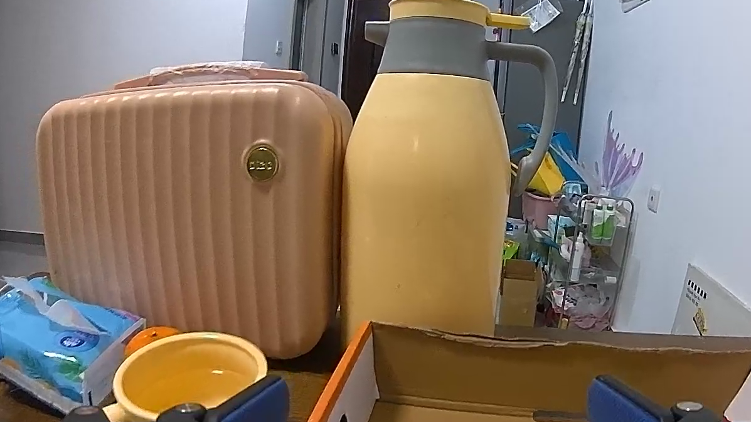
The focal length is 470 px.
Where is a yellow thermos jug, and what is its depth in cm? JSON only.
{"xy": [423, 198], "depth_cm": 33.6}
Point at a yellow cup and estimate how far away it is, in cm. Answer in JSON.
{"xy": [189, 379], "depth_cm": 27.0}
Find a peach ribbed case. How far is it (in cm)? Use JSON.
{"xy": [183, 211], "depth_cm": 32.9}
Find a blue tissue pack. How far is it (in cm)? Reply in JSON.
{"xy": [45, 340], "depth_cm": 25.0}
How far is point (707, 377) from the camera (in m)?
0.326
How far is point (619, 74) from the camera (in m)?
2.077
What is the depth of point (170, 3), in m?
2.085
